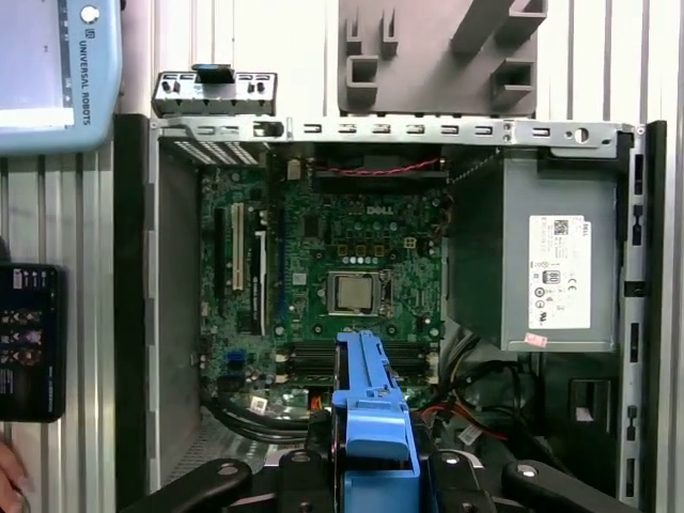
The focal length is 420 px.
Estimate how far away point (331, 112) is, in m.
0.439
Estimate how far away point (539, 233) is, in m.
0.287
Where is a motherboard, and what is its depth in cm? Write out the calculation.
Position in the image: (307, 264)
Opposite edges: (201, 275), (442, 277)
Span in the image = √((442 − 201)² + (277 − 275)²) = 241 px
Physical span ≈ 24.4 cm
Distance = focal length × physical span / span in the image = 420 × 24.4 / 241 = 42.5 cm
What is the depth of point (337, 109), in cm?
43.9
